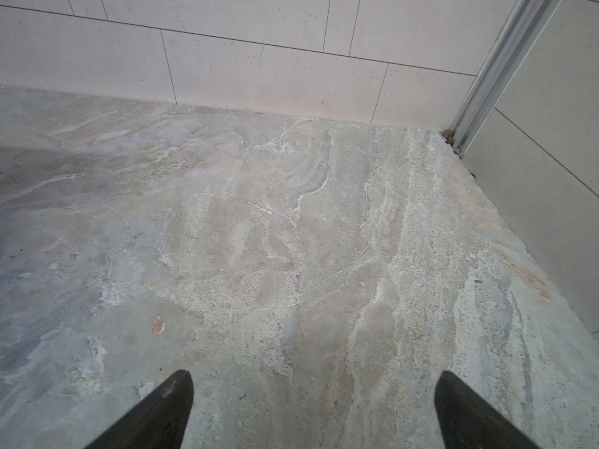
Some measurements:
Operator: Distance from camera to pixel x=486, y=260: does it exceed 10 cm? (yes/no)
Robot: yes
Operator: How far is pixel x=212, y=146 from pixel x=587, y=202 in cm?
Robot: It's about 41.4 cm.
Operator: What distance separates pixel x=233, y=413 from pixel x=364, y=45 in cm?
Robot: roughly 40.4 cm
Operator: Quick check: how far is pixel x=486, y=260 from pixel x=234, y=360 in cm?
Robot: Roughly 23.1 cm.
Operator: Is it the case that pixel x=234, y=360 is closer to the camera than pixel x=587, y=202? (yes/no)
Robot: yes
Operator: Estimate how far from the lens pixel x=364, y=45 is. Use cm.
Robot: About 34.4 cm.
